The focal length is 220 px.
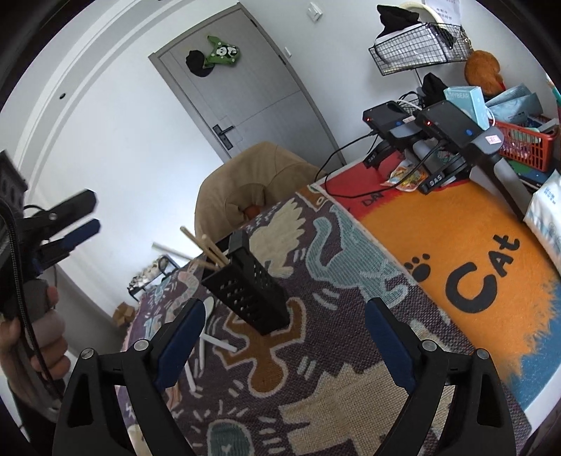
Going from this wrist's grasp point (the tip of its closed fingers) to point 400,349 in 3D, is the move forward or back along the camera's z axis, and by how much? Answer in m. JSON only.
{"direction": "back", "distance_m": 0.062}

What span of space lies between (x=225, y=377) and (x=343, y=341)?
0.17 m

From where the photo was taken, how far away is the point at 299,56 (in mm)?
1048

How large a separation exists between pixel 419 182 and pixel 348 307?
26.2 cm

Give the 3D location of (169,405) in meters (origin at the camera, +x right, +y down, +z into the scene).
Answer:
(-0.188, 0.269, 0.241)

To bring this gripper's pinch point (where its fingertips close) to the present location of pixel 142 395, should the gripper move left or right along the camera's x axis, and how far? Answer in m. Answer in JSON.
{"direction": "left", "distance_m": 0.044}

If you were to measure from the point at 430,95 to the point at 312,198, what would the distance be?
38.8cm

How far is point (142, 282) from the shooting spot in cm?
179.3

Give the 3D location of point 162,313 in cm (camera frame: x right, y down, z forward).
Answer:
(-32.9, 19.3, 49.4)

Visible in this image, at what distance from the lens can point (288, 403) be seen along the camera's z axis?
0.600 ft

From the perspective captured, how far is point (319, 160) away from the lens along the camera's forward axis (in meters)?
1.76

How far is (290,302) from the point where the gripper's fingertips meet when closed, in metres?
0.18

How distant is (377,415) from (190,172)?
186.4 cm

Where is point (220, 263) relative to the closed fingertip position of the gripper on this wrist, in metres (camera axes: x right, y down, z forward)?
(-0.066, -0.014, 0.084)

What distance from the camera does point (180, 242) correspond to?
1.91 m

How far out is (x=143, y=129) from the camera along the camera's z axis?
1.34 metres

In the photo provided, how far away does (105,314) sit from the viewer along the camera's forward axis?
1.98 m

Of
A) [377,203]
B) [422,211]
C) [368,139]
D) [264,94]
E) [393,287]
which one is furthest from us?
[264,94]

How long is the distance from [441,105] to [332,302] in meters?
0.34

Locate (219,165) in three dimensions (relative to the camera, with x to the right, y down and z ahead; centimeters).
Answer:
(-52.8, -62.5, 163.6)

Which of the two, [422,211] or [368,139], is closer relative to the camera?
[422,211]

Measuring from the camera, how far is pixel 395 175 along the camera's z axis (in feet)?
1.26

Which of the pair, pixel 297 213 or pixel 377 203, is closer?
pixel 377 203

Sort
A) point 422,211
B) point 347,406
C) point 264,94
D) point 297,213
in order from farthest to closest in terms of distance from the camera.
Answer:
point 264,94, point 297,213, point 422,211, point 347,406

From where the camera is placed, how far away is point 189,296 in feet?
1.56

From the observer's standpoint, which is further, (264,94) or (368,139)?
(264,94)

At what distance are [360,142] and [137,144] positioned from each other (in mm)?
1759
